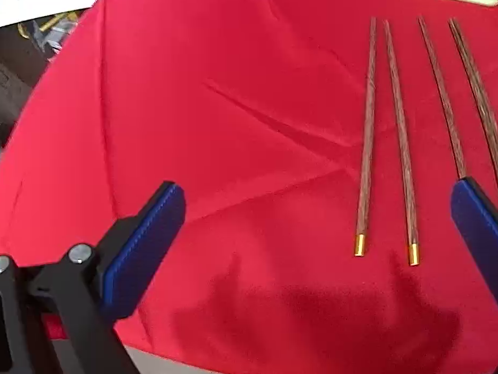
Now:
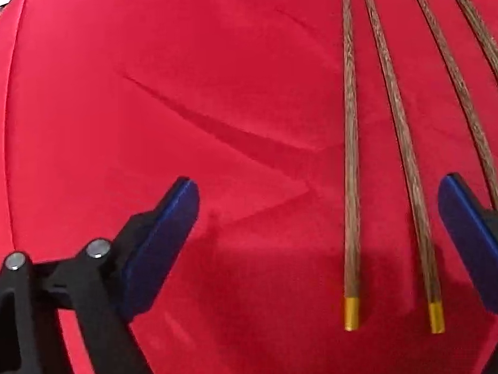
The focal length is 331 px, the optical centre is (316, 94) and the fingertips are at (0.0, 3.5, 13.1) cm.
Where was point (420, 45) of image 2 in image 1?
[425, 76]
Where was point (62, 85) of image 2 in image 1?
[151, 89]
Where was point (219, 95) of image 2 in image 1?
[281, 106]
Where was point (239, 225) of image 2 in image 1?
[293, 188]
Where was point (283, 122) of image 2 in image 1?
[326, 126]
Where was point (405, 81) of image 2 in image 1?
[410, 103]
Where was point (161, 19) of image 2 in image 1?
[233, 45]
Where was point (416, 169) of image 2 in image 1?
[409, 161]
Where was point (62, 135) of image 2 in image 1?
[156, 127]
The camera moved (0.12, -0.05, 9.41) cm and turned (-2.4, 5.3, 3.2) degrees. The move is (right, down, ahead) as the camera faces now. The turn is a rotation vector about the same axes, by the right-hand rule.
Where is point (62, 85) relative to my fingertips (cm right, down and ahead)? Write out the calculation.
In image 1: (151, 89)
Lens distortion: too large to triangulate
Estimated depth ~ 20.0 cm
Right of the camera ~ -19.7 cm
Down from the camera ~ -0.7 cm
From the fingertips = (right, down, depth) - fingertips = (-19.7, -0.7, 20.0) - (0.0, 3.5, 13.1) = (-19.7, -4.2, 6.9) cm
Is that point where the fingertips would close? no
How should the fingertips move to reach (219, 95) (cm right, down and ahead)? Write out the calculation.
In image 1: (281, 106)
Lens distortion: too large to triangulate
Estimated depth ~ 19.3 cm
Right of the camera ~ -5.9 cm
Down from the camera ~ 0.1 cm
From the fingertips = (right, down, depth) - fingertips = (-5.9, 0.1, 19.3) - (0.0, 3.5, 13.1) = (-5.9, -3.4, 6.2) cm
Is that point where the fingertips would close? no
